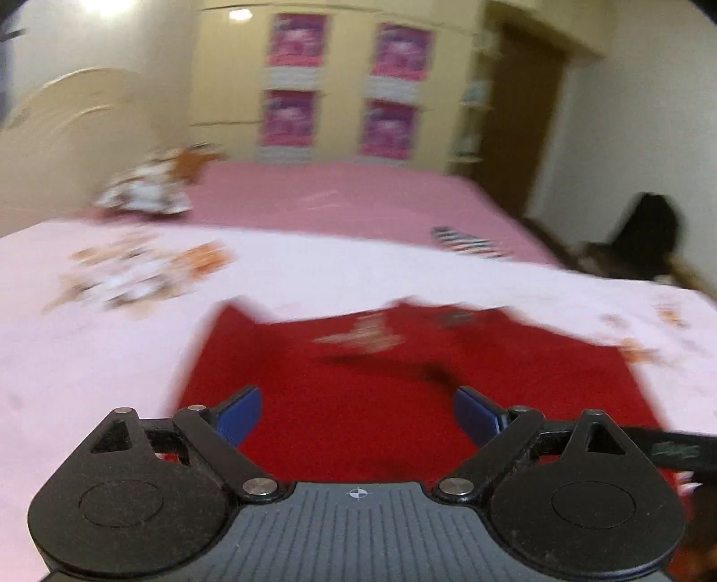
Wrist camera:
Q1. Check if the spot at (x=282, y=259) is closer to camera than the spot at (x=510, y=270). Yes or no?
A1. yes

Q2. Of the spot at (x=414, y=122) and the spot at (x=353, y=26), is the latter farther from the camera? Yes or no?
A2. no

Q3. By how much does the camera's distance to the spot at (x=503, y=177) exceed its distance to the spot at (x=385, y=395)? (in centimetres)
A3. 256.9 centimeters

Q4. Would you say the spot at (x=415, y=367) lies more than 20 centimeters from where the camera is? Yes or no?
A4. yes

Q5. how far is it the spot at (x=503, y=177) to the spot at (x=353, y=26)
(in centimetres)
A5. 193.2 centimeters

